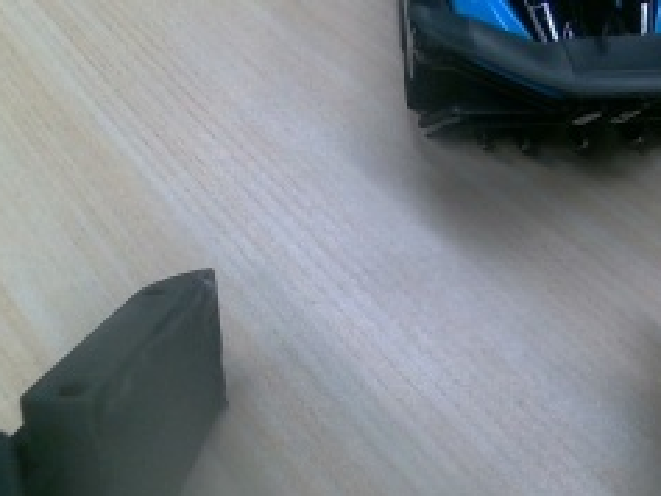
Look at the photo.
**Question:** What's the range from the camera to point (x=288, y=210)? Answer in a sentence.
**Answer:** In camera coordinates, point (x=288, y=210) has a depth of 124 millimeters.

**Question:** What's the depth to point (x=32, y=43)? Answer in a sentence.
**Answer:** In this image, the depth of point (x=32, y=43) is roughly 155 millimeters.

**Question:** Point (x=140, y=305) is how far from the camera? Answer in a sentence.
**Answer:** Measured from the camera, point (x=140, y=305) is 81 millimeters away.

